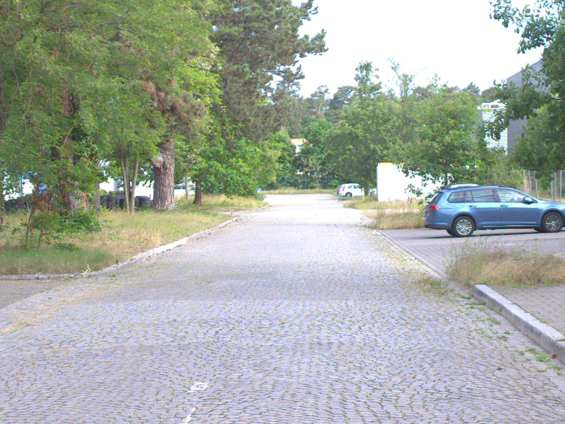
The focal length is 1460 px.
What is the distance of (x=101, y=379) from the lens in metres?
11.8

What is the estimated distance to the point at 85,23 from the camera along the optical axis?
24340 millimetres

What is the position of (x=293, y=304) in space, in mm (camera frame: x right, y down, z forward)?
(141, 1165, 18468)

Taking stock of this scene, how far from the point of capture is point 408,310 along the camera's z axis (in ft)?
58.3

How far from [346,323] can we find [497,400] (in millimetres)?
5242

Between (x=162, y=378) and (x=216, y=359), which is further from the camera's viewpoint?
(x=216, y=359)

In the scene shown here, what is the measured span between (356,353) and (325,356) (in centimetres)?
36

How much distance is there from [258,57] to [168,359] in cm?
4618

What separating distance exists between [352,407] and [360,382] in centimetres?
135

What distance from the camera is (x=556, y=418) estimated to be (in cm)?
1016

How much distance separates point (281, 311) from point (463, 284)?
6.49 metres

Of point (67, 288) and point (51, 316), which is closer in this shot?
point (51, 316)

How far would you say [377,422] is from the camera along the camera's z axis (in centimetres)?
940

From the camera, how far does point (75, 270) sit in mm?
25903

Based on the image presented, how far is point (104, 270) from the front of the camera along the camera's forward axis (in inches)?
1045

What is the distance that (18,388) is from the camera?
451 inches

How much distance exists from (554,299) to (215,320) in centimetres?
446

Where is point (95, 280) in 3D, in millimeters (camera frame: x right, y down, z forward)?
(-3255, 1182, 25446)

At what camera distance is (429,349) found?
1396 cm

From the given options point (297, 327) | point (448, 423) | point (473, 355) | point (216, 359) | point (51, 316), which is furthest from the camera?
point (51, 316)

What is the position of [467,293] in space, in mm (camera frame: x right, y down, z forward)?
(2716, 1186, 21390)

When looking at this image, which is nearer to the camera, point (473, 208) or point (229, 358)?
point (229, 358)

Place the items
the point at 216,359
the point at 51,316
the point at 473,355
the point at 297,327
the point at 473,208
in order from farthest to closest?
the point at 473,208 → the point at 51,316 → the point at 297,327 → the point at 473,355 → the point at 216,359
